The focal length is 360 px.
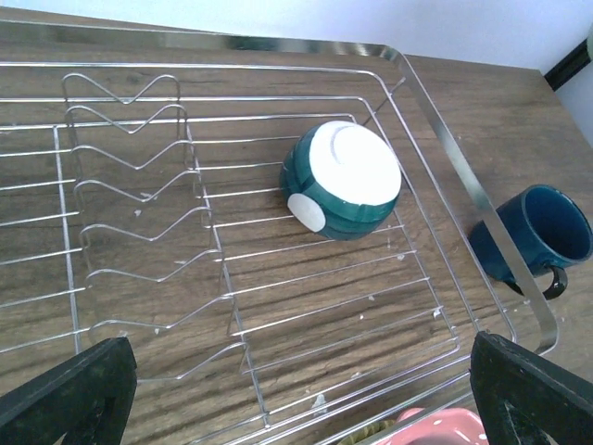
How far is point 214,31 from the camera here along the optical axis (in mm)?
459

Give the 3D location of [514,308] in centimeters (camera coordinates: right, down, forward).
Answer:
(24.5, 9.4, 41.1)

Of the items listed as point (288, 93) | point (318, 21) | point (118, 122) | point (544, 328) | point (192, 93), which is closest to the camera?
point (544, 328)

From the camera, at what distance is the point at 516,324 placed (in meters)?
0.40

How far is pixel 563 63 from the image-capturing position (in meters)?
0.69

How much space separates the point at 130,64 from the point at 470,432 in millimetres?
475

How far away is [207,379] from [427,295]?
0.767 ft

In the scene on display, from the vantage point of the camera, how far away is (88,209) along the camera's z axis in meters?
0.31

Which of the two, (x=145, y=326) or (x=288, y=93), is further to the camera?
(x=288, y=93)

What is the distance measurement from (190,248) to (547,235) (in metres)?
0.39

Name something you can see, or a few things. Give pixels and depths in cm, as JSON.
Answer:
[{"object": "mug", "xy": [537, 237], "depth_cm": 34.8}]

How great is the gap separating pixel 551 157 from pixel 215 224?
0.55 meters

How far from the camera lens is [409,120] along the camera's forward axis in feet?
1.65

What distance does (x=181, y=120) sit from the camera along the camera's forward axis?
1.238ft

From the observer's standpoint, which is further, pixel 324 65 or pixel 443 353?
pixel 324 65

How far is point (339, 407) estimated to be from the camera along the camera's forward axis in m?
0.30

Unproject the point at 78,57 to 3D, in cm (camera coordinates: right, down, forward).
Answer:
(-23.1, -17.5, 37.4)

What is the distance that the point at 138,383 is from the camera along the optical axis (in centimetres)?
26.3
